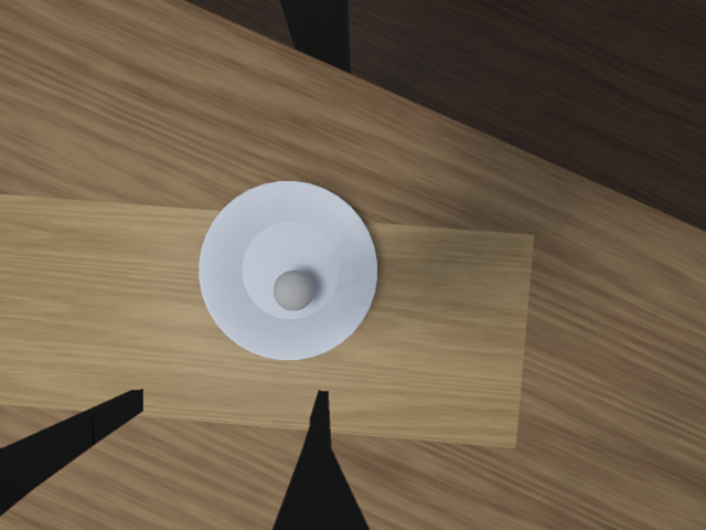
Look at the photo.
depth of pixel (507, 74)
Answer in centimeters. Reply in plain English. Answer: Looking through the camera, pixel (507, 74) is about 127.1 cm away.
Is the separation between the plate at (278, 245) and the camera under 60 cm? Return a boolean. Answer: True
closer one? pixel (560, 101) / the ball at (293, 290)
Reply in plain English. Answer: Checking pixel (560, 101) against the ball at (293, 290), the one with less depth is the ball at (293, 290).
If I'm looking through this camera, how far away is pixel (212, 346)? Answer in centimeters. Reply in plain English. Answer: From the viewpoint of this photo, pixel (212, 346) is 37.3 cm away.
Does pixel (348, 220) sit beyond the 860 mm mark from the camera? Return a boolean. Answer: False
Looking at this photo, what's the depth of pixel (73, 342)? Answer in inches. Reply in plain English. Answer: Relative to the camera, pixel (73, 342) sits at a depth of 14.8 in.
